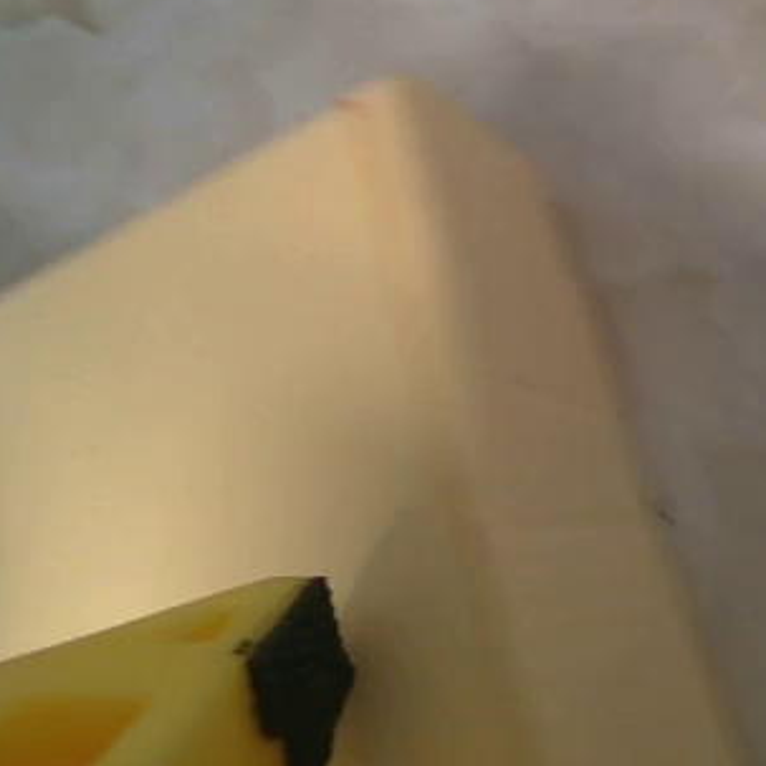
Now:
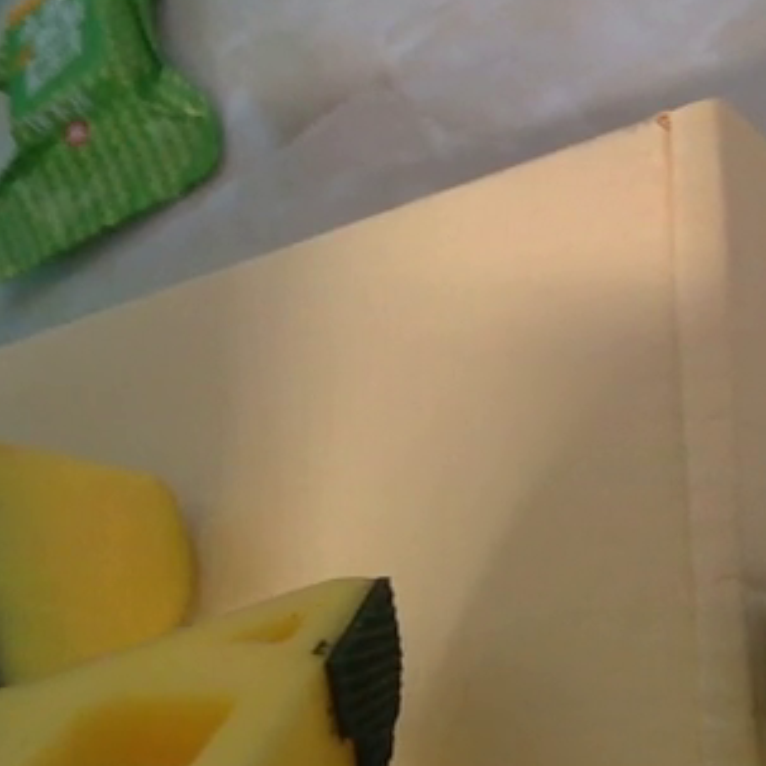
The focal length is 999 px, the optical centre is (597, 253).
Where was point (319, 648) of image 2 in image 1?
on the gripper
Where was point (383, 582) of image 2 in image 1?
on the gripper
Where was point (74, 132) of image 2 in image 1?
out of view
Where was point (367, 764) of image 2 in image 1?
on the gripper
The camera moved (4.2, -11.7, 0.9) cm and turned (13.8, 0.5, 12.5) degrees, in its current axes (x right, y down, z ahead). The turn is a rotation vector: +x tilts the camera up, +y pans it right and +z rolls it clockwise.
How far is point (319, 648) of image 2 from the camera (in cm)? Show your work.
Same point in image 1: it moves with the camera, so can't triangulate
Depth ≈ 7.5 cm
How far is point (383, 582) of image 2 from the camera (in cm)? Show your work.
Same point in image 1: it moves with the camera, so can't triangulate
Depth ≈ 9.0 cm
